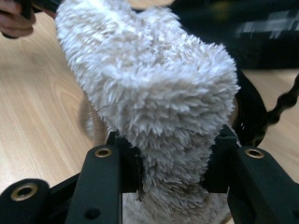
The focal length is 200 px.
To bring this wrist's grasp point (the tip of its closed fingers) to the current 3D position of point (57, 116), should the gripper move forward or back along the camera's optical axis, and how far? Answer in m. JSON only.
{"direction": "forward", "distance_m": 0.184}

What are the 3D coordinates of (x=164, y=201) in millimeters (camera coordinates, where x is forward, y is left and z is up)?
(83, -6, -37)

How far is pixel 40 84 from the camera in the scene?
13.11 inches

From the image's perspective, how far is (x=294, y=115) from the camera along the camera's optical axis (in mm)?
347

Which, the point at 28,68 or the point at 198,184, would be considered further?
the point at 28,68

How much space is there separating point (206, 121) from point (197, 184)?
0.03m

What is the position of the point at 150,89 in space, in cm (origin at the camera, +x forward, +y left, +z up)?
(6.5, 0.0, 0.7)

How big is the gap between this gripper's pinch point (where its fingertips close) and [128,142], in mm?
40

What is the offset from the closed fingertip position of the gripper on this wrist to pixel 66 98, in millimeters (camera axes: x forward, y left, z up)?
(207, 138, 28)

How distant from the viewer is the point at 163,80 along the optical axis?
2.57 inches

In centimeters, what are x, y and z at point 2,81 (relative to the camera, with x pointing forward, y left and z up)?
(32.8, 24.2, 5.0)

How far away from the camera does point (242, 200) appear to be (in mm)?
67

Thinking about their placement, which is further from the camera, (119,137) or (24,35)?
(24,35)

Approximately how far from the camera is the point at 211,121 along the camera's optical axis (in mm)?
71

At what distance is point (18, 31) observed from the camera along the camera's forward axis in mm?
271

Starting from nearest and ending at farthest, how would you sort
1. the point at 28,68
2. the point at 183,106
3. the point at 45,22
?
the point at 183,106 → the point at 28,68 → the point at 45,22

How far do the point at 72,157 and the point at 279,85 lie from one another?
1.288 ft

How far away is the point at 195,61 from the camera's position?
2.77 inches

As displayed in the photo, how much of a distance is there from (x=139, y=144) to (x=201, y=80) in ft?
0.10

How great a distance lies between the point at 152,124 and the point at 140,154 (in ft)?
0.05

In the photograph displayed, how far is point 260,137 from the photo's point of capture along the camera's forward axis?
10.32 inches

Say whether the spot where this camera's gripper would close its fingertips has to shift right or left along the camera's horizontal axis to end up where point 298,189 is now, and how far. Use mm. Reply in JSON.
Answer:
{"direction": "right", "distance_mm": 33}

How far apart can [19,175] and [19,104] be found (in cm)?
11.7

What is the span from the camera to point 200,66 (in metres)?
0.07

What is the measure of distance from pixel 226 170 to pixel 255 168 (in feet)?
0.05

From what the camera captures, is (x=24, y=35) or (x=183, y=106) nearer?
(x=183, y=106)

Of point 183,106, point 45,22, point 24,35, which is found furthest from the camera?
point 45,22
